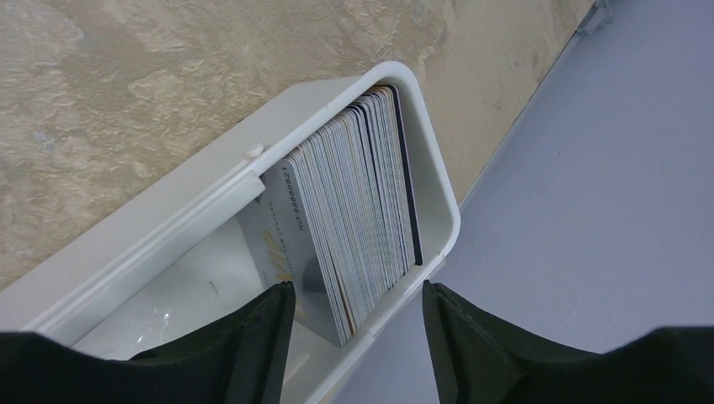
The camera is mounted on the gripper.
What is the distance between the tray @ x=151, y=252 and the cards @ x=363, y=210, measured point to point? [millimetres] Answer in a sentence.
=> In the real scene, the tray @ x=151, y=252 and the cards @ x=363, y=210 are separated by 74 mm, point to point.
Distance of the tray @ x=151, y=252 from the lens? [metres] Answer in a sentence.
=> The depth of the tray @ x=151, y=252 is 0.094 m.
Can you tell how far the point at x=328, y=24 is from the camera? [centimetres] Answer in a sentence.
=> The point at x=328, y=24 sits 17.4 cm from the camera.
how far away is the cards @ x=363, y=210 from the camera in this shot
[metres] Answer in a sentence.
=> In this image, the depth of the cards @ x=363, y=210 is roughly 0.143 m.
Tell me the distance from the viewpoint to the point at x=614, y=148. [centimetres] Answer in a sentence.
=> The depth of the point at x=614, y=148 is 30.4 cm.
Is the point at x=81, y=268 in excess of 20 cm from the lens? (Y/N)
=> N.
